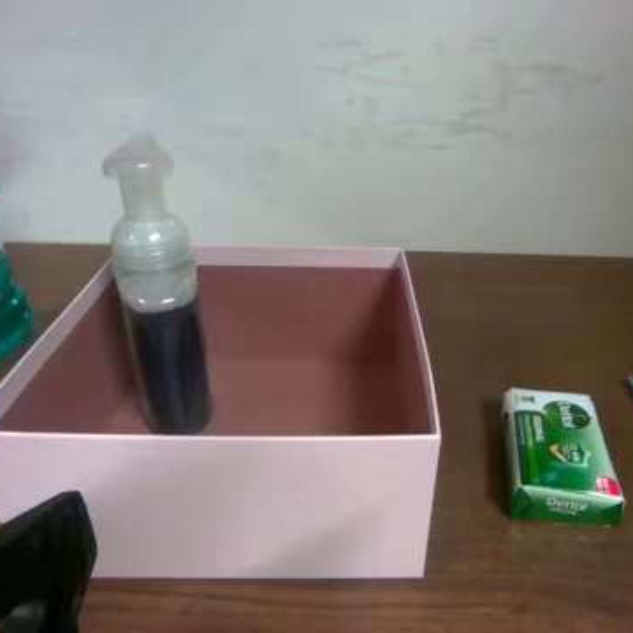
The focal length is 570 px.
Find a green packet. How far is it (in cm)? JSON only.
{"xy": [560, 468], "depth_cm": 30.7}
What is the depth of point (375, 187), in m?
0.595
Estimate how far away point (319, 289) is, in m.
0.405
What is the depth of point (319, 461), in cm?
23.2
